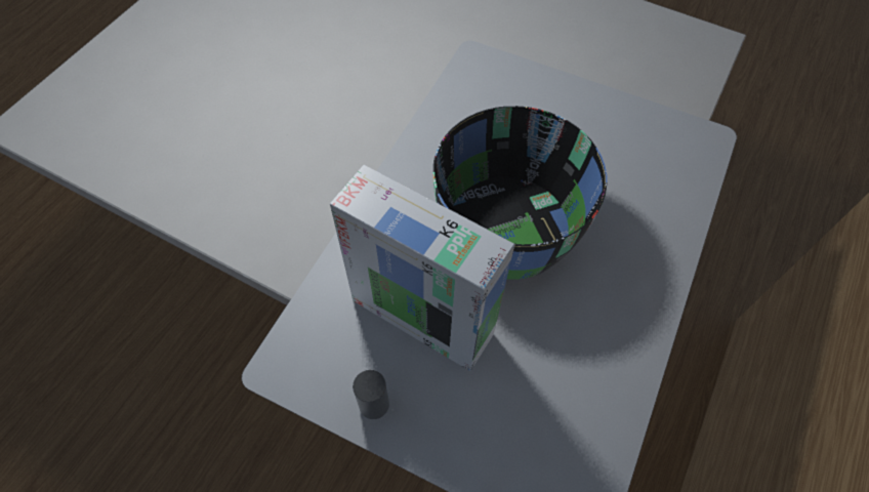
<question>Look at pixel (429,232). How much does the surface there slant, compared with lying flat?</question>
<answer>0 degrees</answer>
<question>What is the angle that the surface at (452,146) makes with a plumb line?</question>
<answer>5 degrees</answer>
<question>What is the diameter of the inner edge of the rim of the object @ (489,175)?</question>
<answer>7.8 inches</answer>
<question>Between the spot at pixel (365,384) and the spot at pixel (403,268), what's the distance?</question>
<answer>5.4 inches</answer>
